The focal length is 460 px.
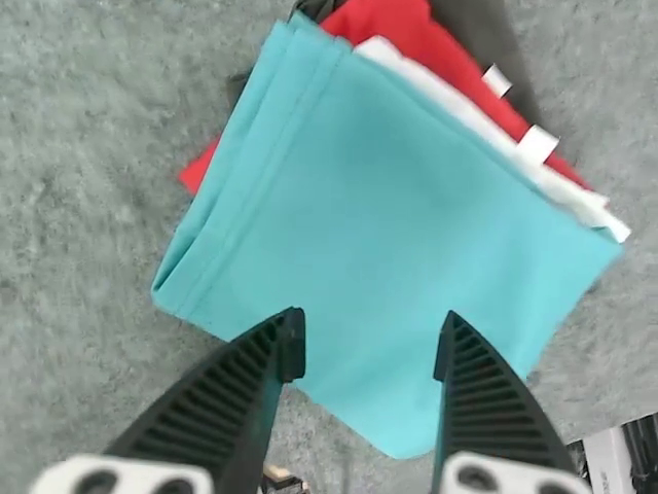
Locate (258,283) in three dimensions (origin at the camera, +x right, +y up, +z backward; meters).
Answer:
(-0.036, -0.016, -0.210)

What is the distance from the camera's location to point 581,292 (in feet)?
0.608

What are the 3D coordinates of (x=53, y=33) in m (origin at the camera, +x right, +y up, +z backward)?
(-0.146, 0.110, -0.237)

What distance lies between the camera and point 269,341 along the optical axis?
0.116 meters

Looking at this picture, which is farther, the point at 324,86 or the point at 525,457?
the point at 324,86

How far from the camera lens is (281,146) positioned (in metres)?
0.184

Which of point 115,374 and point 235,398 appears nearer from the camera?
point 235,398

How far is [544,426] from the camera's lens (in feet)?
0.286

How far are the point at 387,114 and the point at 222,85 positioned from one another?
112 mm

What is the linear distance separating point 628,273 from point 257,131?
273mm

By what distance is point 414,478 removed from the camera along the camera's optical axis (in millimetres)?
291

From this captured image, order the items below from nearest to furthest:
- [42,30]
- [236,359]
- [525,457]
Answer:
[525,457]
[236,359]
[42,30]

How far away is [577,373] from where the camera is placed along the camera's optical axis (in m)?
0.317

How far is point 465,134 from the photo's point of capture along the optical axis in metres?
0.200

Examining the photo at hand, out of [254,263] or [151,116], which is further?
[151,116]

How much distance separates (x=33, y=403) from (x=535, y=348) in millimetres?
263

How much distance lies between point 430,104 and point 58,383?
24.6cm

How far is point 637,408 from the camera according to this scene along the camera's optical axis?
324 mm

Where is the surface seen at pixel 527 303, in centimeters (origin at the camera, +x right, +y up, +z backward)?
(7.6, -2.2, -18.7)

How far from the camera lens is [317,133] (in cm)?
18.0

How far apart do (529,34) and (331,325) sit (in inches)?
8.07

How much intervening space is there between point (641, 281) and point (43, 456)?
39.1cm

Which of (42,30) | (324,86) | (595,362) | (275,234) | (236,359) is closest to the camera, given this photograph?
(236,359)
